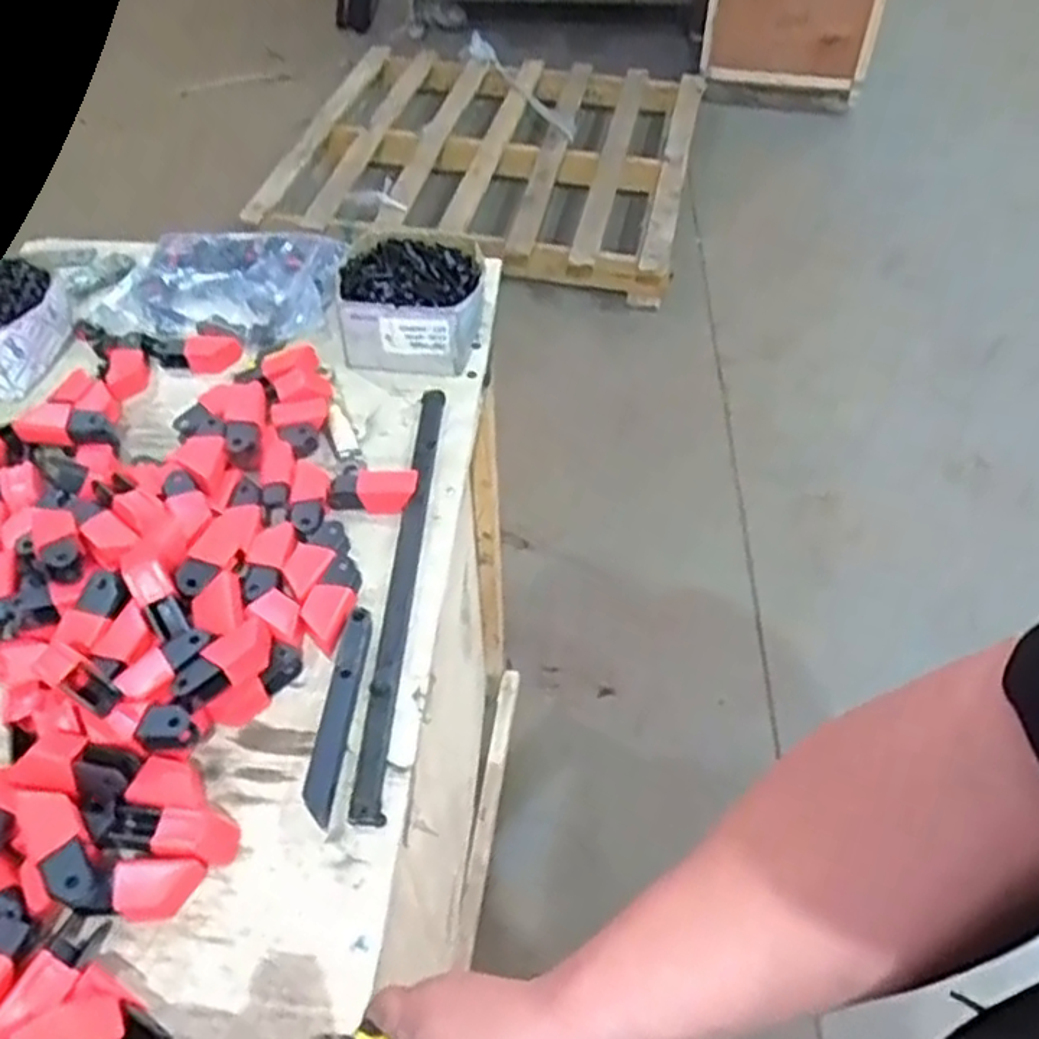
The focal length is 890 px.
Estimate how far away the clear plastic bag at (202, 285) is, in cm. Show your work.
Edges: (97, 303), (332, 301)
True size ~ 30.0 cm
Size in the image = sqrt((332 - 97)**2 + (303 - 301)**2) = 235 px
Distance from the camera = focal length * true size / size in the image = 890 * 30.0 / 235 = 113.6 cm
